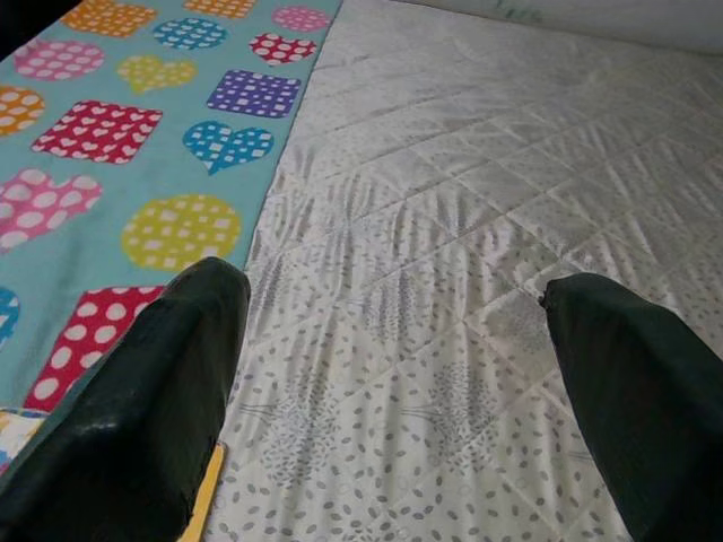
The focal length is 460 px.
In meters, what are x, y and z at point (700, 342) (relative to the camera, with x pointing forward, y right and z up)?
(0.069, 0.051, -0.011)

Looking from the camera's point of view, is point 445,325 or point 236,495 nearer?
point 236,495

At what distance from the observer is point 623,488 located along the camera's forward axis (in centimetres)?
7.6

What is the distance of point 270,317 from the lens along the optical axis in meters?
0.477

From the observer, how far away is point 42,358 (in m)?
0.413

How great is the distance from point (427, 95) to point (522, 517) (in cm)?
70.7

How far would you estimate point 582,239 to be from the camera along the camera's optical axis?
24.52 inches

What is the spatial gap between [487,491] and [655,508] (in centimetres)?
35.8

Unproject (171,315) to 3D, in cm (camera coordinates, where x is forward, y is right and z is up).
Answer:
(7.1, -2.9, -0.7)

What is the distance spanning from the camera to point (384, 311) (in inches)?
19.67

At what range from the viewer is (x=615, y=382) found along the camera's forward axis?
7.6 centimetres

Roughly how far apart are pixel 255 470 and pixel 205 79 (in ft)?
2.151

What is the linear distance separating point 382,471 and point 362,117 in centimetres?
56.8

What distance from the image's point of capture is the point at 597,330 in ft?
0.269

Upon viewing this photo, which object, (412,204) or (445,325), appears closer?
(445,325)

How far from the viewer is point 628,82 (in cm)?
101.5

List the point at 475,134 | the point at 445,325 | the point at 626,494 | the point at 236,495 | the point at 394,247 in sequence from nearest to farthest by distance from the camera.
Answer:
the point at 626,494, the point at 236,495, the point at 445,325, the point at 394,247, the point at 475,134

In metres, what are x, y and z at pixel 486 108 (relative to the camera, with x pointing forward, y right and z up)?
(0.845, 0.230, 0.295)

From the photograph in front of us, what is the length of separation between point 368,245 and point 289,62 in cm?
48.8

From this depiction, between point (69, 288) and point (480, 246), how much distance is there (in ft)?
1.534

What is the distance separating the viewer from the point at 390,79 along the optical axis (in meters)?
0.873

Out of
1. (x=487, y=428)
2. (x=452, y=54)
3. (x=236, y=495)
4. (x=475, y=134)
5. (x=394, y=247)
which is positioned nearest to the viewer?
(x=236, y=495)

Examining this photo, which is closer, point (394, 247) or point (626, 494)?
point (626, 494)
